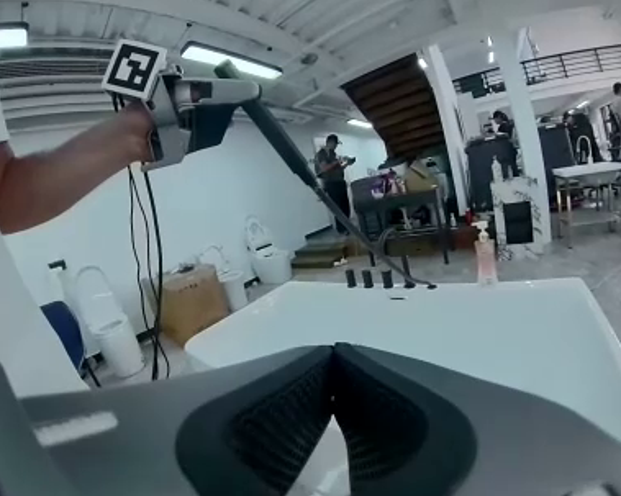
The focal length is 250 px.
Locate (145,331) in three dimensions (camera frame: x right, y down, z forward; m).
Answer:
(-1.903, 0.976, 2.570)

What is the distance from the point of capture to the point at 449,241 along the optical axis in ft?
9.213

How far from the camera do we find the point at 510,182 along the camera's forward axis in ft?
6.132

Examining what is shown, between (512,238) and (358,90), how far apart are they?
10.431 feet

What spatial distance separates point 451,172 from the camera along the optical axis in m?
3.280

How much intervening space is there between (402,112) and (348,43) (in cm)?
172.3

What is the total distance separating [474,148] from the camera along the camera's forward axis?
247.2 centimetres

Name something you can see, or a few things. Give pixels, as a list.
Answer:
- bathtub (469, 324)

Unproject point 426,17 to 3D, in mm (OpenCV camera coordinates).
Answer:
(1306, -2700, 1986)

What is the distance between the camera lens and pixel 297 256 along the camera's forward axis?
415.5cm

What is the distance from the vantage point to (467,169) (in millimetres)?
2887

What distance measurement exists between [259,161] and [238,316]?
3209 mm

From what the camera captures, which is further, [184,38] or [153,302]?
[153,302]

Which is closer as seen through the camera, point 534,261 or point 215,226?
point 534,261

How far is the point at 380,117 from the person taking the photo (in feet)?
13.028

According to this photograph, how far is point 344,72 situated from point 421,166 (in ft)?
5.475

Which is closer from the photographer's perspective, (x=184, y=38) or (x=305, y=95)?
(x=184, y=38)

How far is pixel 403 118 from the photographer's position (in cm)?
383.0
